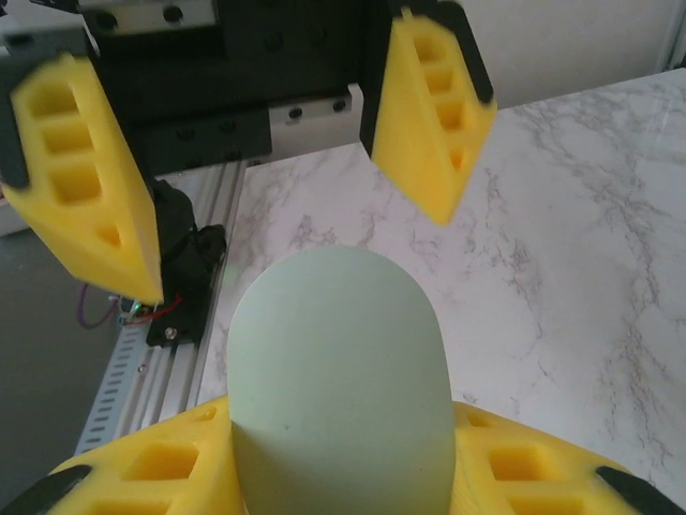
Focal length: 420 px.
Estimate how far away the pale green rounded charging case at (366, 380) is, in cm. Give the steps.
Physical size ~ 3.9 cm
Endpoints: (228, 380), (448, 380)
Size in the image = 448 - 228 = 220 px
Depth = focal length * physical size / size in the image = 420 * 3.9 / 220 = 7.4 cm
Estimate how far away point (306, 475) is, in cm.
7.1
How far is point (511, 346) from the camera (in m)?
0.400
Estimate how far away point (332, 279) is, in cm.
7.6
